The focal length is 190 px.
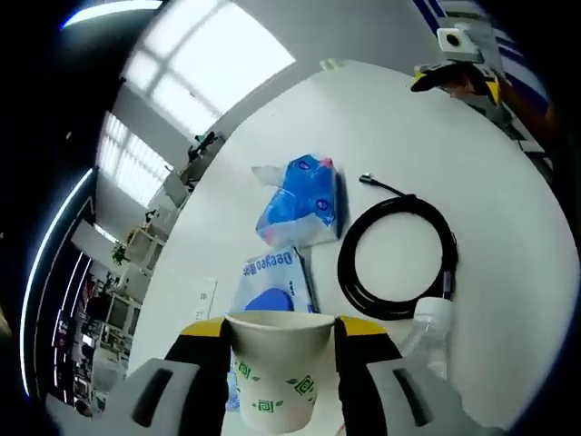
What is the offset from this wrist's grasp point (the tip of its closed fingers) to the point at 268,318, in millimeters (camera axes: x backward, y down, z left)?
(-10, 16, 11)

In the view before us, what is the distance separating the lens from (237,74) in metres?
1.513

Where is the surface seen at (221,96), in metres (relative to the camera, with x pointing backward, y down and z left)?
(-1.744, -1.543, 0.750)

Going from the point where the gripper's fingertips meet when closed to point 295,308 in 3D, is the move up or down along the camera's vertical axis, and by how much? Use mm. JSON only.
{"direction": "down", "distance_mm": 37}

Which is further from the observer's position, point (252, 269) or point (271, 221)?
point (252, 269)

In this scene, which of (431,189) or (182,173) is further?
(182,173)

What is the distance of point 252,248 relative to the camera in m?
0.331

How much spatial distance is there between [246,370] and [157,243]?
3.006 metres

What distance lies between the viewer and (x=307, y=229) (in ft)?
0.744

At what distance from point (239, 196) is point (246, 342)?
0.448 metres

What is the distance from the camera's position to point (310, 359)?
0.287 ft

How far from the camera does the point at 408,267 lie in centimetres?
15.7

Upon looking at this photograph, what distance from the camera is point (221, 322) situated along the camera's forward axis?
96 mm

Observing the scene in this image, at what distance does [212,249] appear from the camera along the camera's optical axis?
0.432 m

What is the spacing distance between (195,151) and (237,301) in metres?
2.281

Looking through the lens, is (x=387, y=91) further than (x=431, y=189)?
Yes

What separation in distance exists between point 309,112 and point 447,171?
54.0 centimetres

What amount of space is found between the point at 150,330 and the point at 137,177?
388.2 centimetres

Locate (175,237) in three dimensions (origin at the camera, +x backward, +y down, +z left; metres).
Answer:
(-0.732, 0.033, 0.479)

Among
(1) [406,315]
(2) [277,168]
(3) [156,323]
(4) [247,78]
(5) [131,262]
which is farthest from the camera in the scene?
(5) [131,262]

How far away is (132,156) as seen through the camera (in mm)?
2517

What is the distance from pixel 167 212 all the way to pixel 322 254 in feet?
11.008

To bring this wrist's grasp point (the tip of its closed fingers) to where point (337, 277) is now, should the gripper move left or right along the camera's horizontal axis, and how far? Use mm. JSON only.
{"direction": "right", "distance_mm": 59}

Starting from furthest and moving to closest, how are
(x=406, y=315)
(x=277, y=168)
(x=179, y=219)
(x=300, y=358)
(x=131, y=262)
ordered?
(x=131, y=262)
(x=179, y=219)
(x=277, y=168)
(x=406, y=315)
(x=300, y=358)

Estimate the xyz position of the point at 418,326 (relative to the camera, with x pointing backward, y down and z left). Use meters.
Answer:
(-0.095, 0.065, -0.089)

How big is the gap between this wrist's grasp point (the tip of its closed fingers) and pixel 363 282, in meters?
0.098

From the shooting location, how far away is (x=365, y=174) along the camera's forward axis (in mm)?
253
